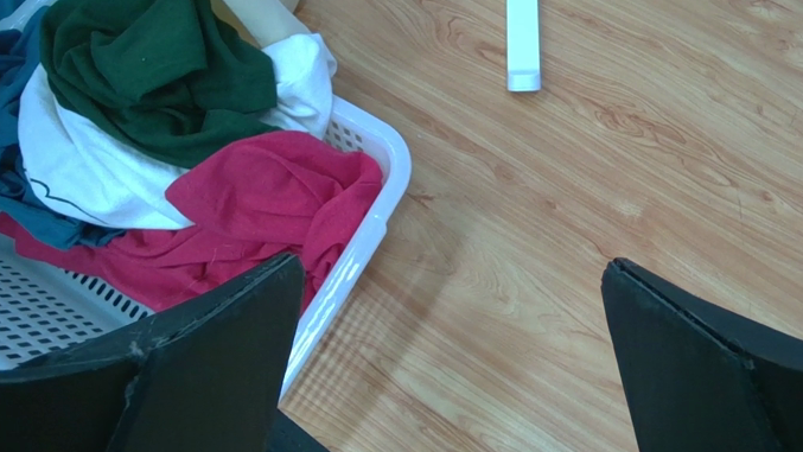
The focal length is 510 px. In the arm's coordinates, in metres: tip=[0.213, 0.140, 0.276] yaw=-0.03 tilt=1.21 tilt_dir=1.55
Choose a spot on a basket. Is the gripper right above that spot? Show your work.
Basket: at (34, 309)
Going straight down, the gripper lands at: (469, 339)
Offset right in the image ≈ -0.329 m
Offset up in the image ≈ 0.019 m
Image right, in the arm's axes = (cos(yaw), sin(yaw)) = (cos(-0.03), sin(-0.03)) = (1.000, -0.030)
Image up, in the arm's axes = (-sin(yaw), cos(yaw)) = (0.030, 1.000)
Move = offset right * image right + offset up * image up = -0.329 * (1.000, -0.030) + 0.019 * (0.030, 1.000) = (-0.328, 0.029) m
Goal = tip + move = (0.213, 0.140) + (-0.328, 0.029) = (-0.115, 0.169) m
Distance to move = sqrt((-0.328)^2 + 0.029^2) = 0.329 m
Lined up (within 0.02 m)? 0.329 >= 0.02, so no
